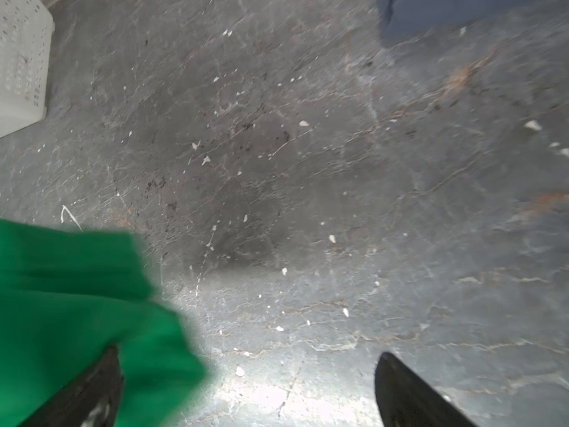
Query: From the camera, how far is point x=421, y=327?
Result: 20 centimetres
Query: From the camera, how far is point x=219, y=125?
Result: 28 centimetres
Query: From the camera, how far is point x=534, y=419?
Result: 18 centimetres
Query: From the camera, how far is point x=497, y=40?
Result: 22 centimetres
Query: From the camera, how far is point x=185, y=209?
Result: 28 centimetres
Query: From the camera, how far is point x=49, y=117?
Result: 38 centimetres
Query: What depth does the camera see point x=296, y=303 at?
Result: 23 centimetres
